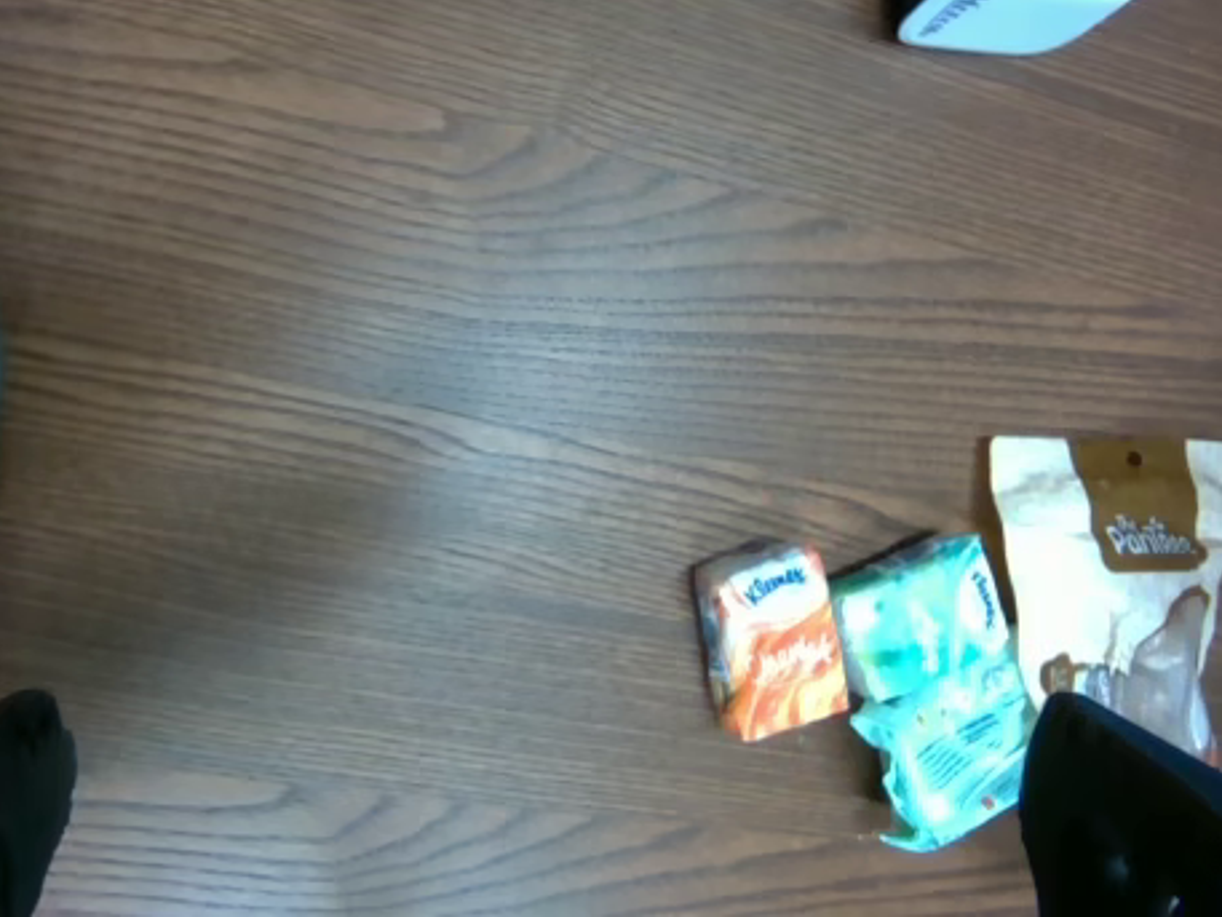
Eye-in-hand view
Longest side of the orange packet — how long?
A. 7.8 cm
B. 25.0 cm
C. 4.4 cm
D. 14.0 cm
A
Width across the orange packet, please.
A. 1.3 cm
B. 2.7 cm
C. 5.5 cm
C
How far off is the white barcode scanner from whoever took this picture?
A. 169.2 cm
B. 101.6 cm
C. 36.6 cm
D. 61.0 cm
C
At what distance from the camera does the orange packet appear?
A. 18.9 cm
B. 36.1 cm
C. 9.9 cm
B
